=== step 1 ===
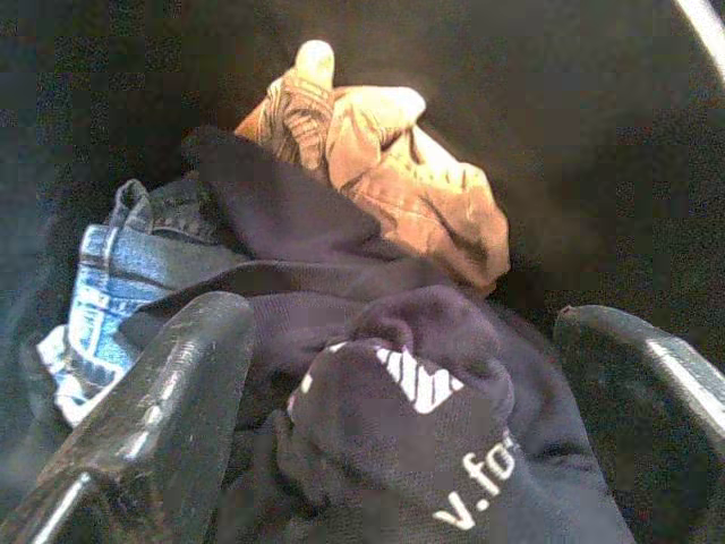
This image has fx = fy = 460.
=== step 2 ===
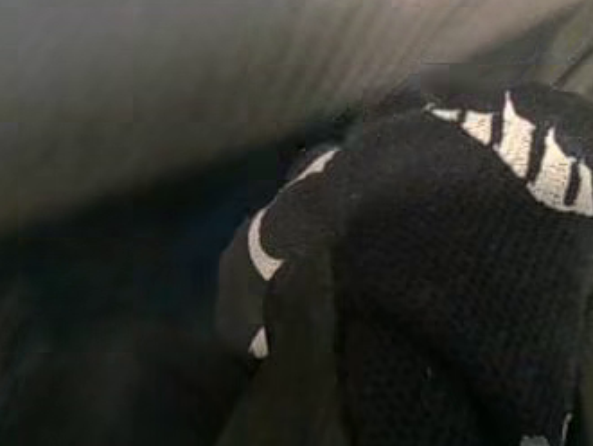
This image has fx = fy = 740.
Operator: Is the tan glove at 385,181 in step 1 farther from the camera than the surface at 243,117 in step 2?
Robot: yes
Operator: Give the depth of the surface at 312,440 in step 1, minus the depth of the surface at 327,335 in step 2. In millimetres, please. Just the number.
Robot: 69
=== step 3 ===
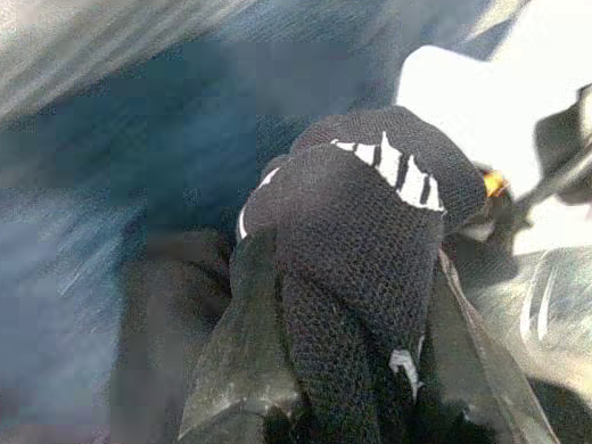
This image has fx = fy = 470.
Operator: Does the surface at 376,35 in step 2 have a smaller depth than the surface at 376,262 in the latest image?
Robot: no
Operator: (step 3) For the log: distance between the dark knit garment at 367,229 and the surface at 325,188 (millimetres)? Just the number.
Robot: 10
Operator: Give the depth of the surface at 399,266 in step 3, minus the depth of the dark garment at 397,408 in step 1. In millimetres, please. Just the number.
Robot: -59
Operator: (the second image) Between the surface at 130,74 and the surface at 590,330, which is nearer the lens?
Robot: surface at 590,330
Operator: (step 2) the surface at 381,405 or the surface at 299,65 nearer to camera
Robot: surface at 381,405
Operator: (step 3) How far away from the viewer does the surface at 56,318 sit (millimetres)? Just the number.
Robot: 220
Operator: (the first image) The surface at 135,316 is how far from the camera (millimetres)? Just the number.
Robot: 250
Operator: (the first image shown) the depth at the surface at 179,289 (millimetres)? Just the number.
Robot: 266
